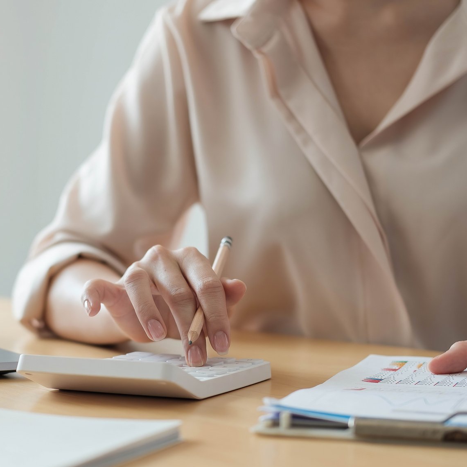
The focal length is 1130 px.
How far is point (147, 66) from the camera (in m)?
1.29
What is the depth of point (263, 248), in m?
1.21
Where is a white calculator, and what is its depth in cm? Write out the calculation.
Position in the image: (144, 373)
Opposite edges: (19, 371), (270, 377)
Size in pixels = sqrt((270 - 19)^2 + (377 - 371)^2) = 251 px
Physical size: about 17.4 cm
Distance from the camera = focal length * physical size / size in pixels = 1130 * 17.4 / 251 = 78.3 cm
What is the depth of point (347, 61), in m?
1.20
